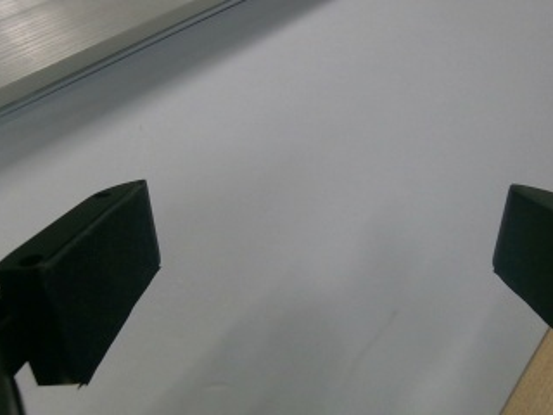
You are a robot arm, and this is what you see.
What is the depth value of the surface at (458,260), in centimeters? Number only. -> 15.0
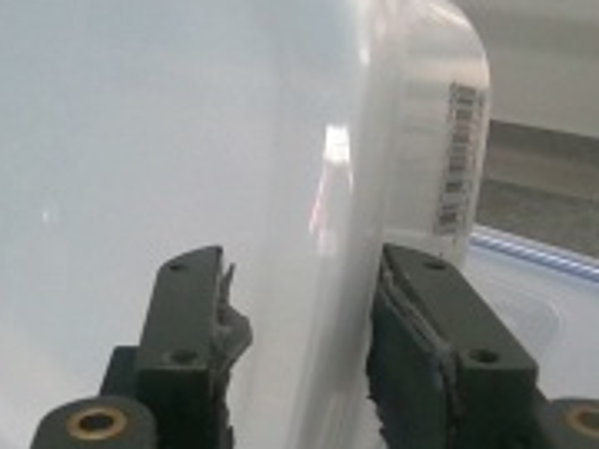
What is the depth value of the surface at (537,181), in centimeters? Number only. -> 169.4
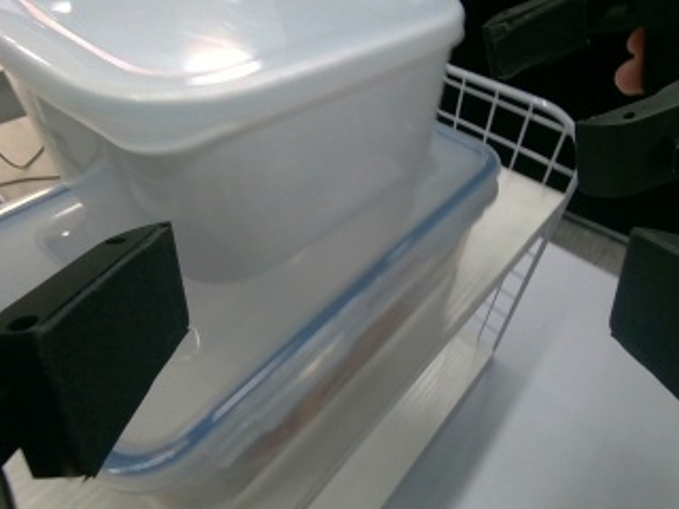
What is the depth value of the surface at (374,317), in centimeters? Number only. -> 15.9
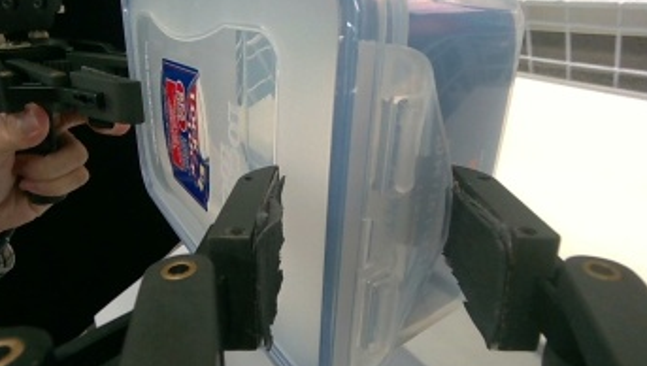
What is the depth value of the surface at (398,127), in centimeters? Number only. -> 9.0
